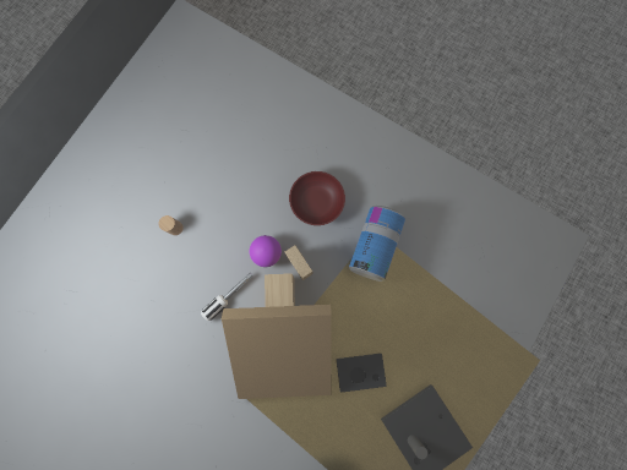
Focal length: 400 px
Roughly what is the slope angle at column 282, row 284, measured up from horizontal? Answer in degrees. 0°
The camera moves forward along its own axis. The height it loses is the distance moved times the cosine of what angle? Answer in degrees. 9°
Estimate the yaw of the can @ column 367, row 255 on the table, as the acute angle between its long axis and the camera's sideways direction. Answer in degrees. 70°
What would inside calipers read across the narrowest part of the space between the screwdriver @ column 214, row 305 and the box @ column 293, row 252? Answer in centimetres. 7.0 cm
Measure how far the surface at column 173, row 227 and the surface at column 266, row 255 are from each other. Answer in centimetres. 17.0 cm
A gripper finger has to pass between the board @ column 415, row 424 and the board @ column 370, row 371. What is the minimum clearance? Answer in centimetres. 4.1 cm
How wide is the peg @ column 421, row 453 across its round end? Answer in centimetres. 1.8 cm
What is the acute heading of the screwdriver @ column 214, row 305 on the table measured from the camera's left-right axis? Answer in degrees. 43°
